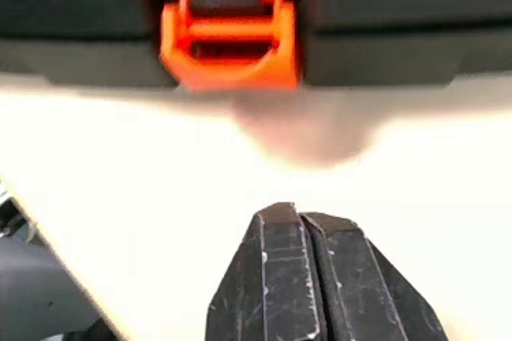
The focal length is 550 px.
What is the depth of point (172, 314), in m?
0.128
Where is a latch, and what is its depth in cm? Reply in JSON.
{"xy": [231, 27], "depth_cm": 11.3}
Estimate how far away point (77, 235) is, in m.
0.138
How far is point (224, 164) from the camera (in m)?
0.142
